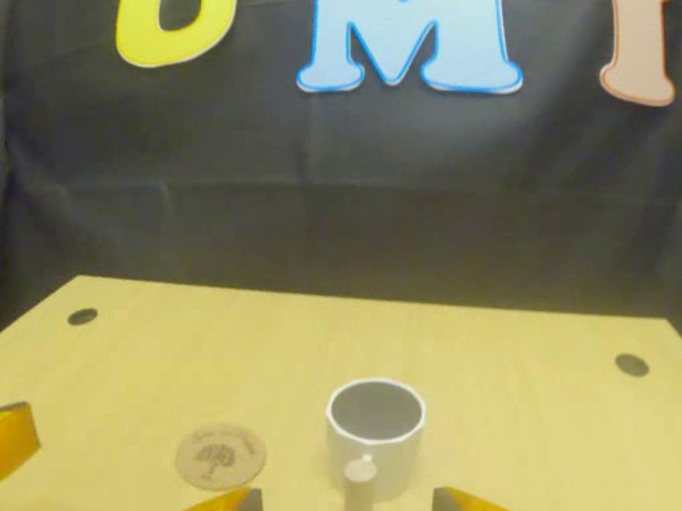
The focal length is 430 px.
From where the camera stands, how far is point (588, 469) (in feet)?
0.962

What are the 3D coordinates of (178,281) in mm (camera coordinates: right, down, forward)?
(-330, 54, 808)

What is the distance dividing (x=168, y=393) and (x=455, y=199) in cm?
51.0

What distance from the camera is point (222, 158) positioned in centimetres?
70.3

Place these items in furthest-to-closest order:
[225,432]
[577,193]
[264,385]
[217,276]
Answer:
1. [217,276]
2. [577,193]
3. [264,385]
4. [225,432]

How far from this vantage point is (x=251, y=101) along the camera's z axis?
2.162ft

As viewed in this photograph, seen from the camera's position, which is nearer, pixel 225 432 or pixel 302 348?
pixel 225 432

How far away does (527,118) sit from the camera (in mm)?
566

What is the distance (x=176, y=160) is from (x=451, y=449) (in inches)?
27.11

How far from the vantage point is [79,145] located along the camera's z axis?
2.472 ft

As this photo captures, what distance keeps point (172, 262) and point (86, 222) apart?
0.832 feet

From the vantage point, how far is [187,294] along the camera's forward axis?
0.662m

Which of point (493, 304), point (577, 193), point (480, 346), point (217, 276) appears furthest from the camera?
point (217, 276)

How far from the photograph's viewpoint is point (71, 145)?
757 mm

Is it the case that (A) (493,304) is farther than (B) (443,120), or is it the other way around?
(A) (493,304)

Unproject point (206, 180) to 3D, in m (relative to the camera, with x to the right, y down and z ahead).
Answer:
(-0.239, -0.157, 0.723)

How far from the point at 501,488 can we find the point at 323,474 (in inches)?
6.25

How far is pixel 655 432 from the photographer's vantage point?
0.317 metres

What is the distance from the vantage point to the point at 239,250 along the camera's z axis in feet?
2.469

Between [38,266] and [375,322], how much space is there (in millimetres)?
871

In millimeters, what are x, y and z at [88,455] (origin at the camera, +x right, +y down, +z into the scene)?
(-261, 220, 326)

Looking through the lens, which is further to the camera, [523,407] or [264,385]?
[264,385]

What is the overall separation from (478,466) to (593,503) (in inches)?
4.63
